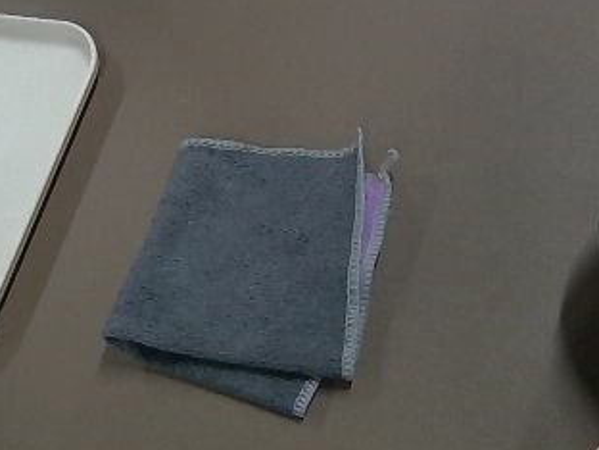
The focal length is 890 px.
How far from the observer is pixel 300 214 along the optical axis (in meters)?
0.458

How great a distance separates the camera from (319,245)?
0.447m

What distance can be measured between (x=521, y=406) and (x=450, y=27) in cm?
21.6

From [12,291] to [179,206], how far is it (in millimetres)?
106

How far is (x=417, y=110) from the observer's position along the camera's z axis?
481mm

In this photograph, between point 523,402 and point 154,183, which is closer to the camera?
point 523,402

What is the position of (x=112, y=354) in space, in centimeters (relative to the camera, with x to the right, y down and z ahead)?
(-9.7, 6.7, 45.5)

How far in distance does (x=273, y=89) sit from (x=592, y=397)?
238mm

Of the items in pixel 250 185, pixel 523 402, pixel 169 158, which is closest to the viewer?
pixel 523 402

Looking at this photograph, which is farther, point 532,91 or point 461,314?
point 532,91

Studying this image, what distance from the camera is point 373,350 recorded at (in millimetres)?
427

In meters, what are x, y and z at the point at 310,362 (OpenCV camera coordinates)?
(0.005, 0.065, 0.420)

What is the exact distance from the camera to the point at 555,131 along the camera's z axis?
1.505 feet

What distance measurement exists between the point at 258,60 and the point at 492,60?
0.133 m

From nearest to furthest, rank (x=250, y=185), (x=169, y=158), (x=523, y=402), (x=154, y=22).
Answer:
(x=523, y=402), (x=250, y=185), (x=169, y=158), (x=154, y=22)

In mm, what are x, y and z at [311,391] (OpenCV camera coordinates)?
(6, 79, 419)

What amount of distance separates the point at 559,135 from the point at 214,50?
20.5 centimetres

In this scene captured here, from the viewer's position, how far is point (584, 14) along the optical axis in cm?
48.6

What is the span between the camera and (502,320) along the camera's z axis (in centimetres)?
42.1

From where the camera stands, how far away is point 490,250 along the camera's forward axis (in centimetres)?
43.7

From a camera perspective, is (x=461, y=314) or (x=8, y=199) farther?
(x=8, y=199)

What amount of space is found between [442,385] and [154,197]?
0.190m

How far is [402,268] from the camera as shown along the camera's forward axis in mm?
443
